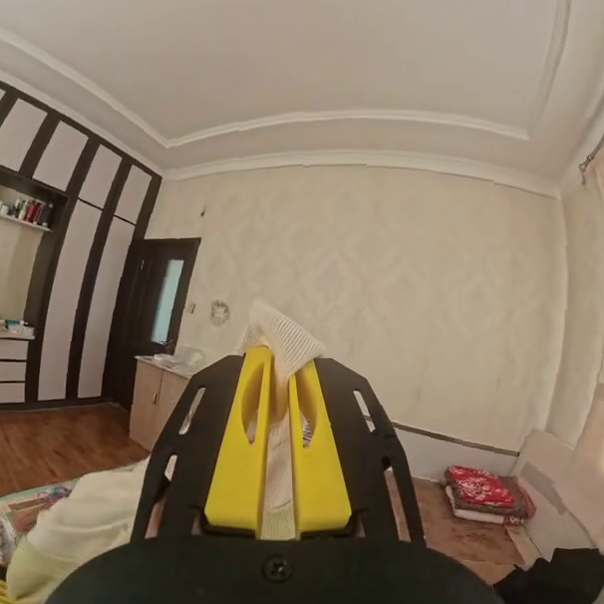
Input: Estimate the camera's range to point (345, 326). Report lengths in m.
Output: 2.658 metres
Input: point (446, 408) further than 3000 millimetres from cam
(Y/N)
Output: N
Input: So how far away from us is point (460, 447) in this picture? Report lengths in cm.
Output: 213.8 centimetres
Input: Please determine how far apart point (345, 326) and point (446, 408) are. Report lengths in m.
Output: 1.207 metres
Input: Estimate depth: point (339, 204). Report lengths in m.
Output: 2.982 metres
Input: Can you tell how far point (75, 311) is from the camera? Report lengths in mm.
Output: 2782 millimetres
